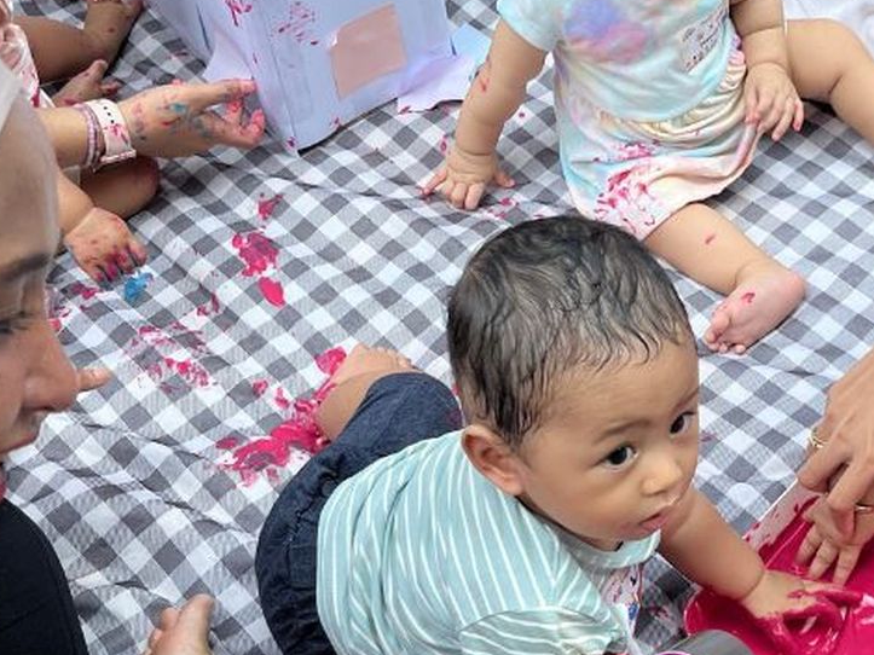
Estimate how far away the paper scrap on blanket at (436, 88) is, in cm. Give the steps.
Edges: (401, 114), (479, 60)
Actual span ≈ 11.4 cm
Apparent span = √((479 − 401)² + (114 − 60)²) = 95 px
Focal length ≈ 1460 px
Distance = focal length × actual span ÷ apparent span = 1460 × 11.4 ÷ 95 = 175.2 cm
